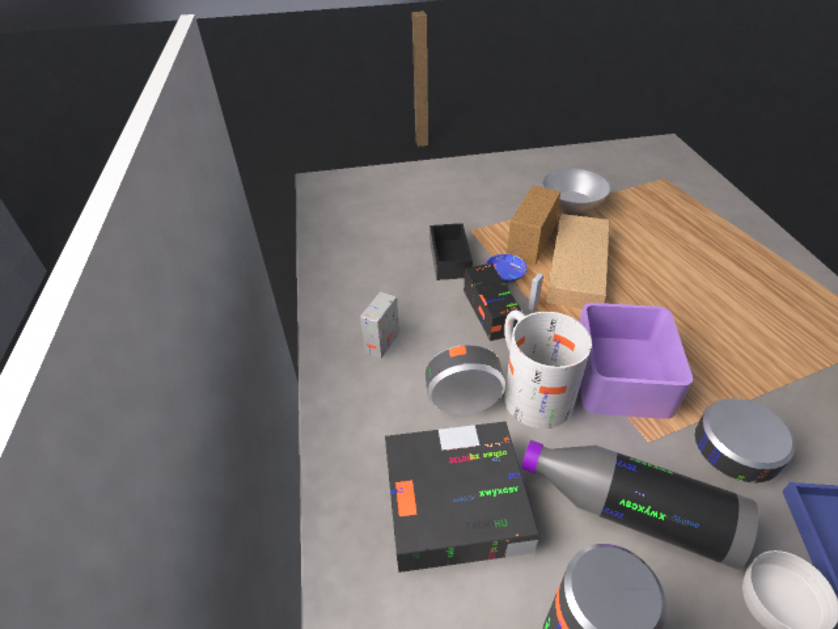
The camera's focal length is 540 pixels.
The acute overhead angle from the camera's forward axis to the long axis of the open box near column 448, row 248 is 4 degrees.
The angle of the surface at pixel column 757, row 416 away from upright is 90 degrees.
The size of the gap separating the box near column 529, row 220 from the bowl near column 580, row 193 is 0.020 m.
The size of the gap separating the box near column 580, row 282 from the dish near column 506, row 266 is 0.034 m.
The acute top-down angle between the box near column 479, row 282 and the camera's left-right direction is 74 degrees.
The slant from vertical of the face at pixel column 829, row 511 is 90 degrees.
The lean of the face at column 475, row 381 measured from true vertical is 0 degrees.
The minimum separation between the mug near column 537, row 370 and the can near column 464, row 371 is 0.005 m.
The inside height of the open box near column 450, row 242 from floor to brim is 0.027 m.
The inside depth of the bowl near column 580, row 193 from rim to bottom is 0.032 m.
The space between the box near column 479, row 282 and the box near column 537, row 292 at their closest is 0.031 m.
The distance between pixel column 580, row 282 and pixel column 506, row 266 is 0.117 m.
